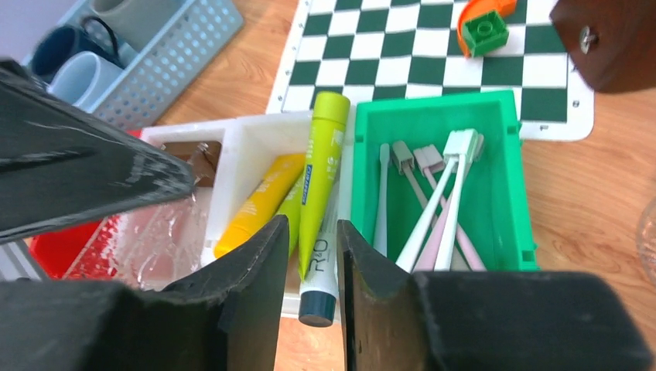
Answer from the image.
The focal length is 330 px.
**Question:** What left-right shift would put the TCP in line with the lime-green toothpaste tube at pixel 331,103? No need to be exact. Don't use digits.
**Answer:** right one centimetre

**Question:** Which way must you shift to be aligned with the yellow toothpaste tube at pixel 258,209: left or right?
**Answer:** left

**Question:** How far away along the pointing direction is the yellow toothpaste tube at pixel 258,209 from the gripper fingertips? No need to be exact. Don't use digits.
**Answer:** nine centimetres

